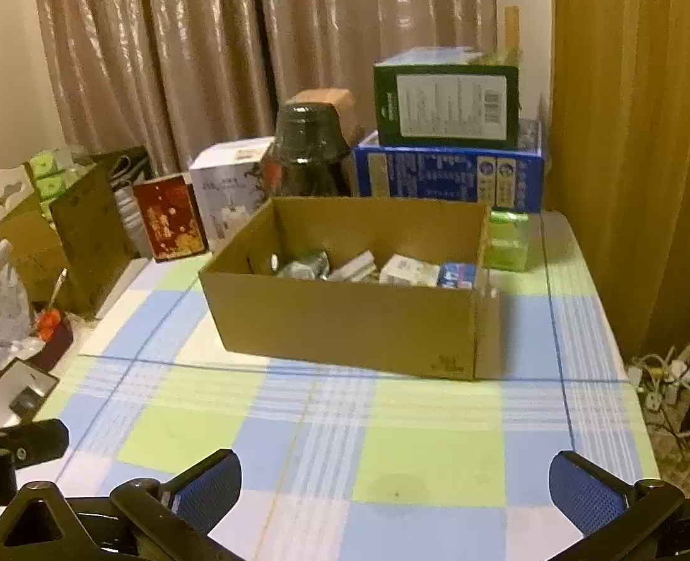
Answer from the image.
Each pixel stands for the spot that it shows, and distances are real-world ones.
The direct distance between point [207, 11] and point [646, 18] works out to 143.5 centimeters.
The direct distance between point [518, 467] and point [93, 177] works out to 153.8 centimeters.
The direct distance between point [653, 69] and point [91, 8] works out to 196.6 centimeters.
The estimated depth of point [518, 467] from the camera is 41.7 centimeters.
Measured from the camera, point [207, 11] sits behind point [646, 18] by 86.7 centimeters.
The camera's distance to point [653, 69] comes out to 66.1 centimeters.
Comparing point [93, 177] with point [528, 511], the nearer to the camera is point [528, 511].
